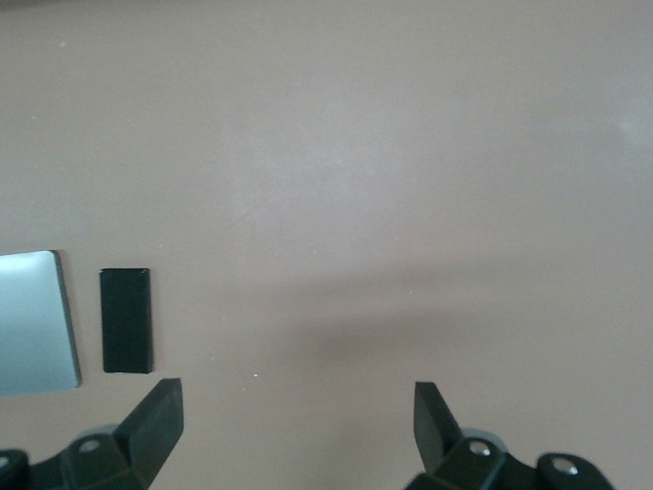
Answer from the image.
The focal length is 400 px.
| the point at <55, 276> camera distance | 22.8 inches. |
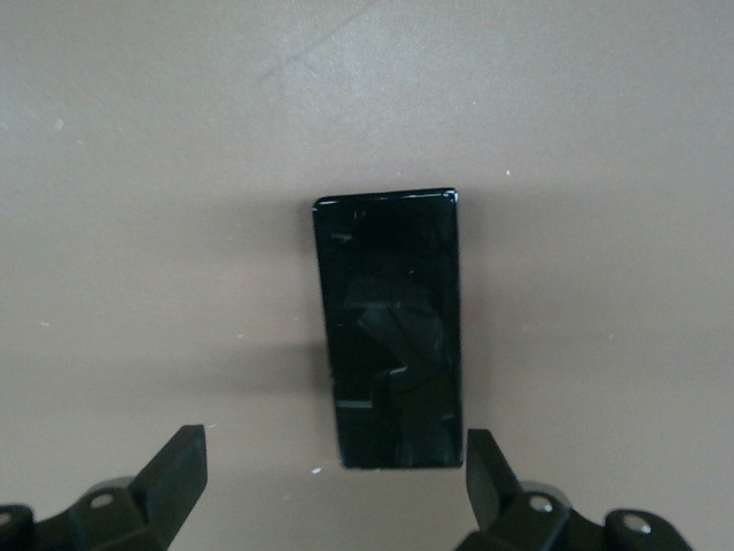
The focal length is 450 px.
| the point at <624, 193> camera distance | 8.5 inches. |
